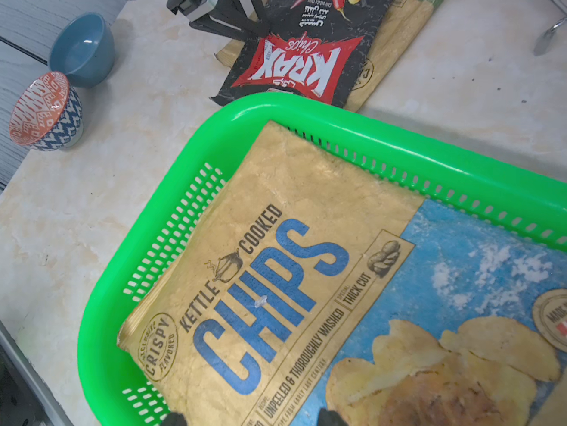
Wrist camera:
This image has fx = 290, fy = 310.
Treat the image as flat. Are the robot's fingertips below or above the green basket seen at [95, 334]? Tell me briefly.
In the image, the robot's fingertips are below the green basket seen at [95, 334].
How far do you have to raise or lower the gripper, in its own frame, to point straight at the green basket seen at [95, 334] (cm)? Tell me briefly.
Move the gripper 6.8 cm down.
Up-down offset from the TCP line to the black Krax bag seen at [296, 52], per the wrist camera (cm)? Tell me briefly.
Offset is 12.9 cm up.
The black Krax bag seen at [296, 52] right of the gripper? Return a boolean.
true
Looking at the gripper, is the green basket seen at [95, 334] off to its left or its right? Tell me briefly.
The green basket seen at [95, 334]? left.
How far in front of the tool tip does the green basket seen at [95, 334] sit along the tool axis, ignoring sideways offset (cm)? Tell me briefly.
About 11.4 cm, forward only.
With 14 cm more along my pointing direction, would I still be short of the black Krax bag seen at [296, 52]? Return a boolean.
true
